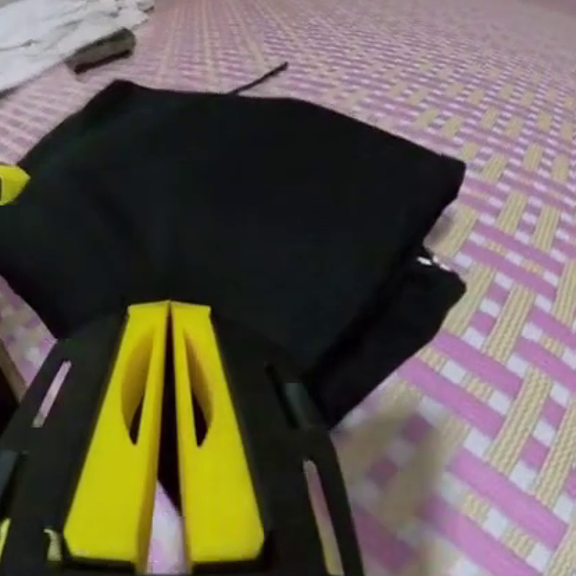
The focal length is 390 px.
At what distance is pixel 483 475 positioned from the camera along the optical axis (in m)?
0.16

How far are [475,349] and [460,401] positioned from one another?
3.3 centimetres

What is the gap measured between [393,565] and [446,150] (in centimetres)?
31.2

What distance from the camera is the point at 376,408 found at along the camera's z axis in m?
0.19

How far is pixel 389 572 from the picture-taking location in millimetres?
140

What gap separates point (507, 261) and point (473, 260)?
25mm

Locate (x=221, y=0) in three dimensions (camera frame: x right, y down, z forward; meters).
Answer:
(-0.123, -0.753, 0.871)

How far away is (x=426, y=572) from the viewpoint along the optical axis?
0.456ft

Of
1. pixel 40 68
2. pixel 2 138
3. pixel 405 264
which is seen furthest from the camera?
pixel 40 68

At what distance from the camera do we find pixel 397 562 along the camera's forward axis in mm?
143

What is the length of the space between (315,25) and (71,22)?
1.911ft

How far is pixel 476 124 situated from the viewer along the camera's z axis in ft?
1.19

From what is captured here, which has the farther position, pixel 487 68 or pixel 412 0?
pixel 412 0

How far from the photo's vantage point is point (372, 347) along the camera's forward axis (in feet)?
0.66

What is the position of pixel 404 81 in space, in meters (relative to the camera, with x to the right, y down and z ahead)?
(0.149, -0.239, 0.433)

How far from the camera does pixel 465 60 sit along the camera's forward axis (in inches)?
19.17

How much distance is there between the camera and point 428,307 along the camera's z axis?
0.22 m

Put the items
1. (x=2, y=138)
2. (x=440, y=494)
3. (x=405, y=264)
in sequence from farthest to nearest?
1. (x=2, y=138)
2. (x=405, y=264)
3. (x=440, y=494)

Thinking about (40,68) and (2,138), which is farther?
(40,68)

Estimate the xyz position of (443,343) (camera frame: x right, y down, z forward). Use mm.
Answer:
(86, 28, 210)

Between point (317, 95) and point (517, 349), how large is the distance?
13.11 inches

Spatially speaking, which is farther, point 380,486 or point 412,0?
point 412,0

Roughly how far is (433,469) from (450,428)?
0.02 meters
